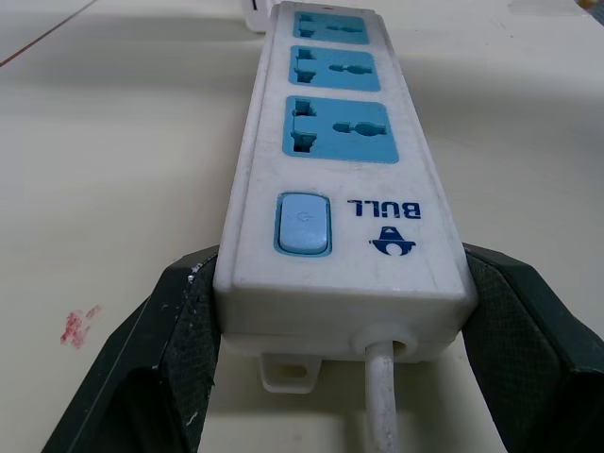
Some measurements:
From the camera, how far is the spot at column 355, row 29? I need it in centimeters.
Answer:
approximately 16.9 cm
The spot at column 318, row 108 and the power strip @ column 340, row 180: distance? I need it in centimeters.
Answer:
approximately 3.6 cm
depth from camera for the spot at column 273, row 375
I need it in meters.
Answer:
approximately 0.091 m
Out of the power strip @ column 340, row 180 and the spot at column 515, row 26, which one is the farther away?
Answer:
the spot at column 515, row 26
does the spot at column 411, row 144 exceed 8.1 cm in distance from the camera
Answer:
yes
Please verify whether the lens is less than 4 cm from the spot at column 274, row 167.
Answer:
no
